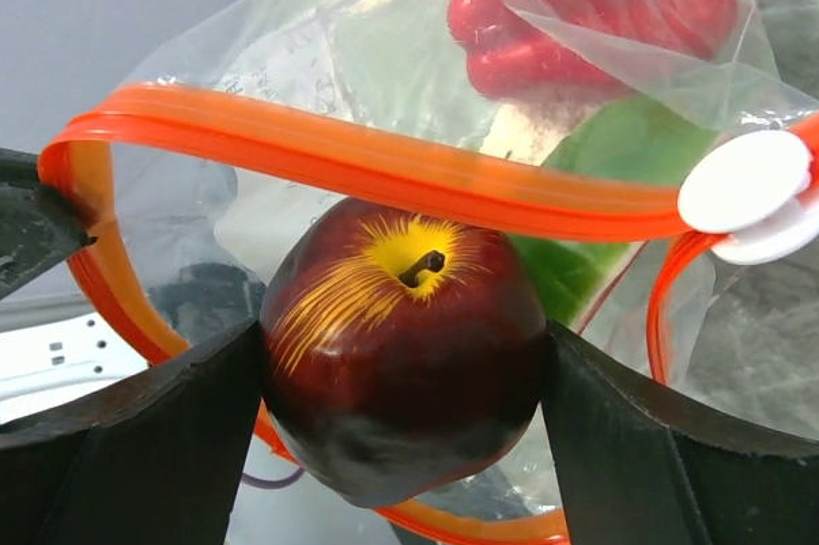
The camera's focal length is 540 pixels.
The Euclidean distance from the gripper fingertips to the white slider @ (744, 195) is 3.6 in.
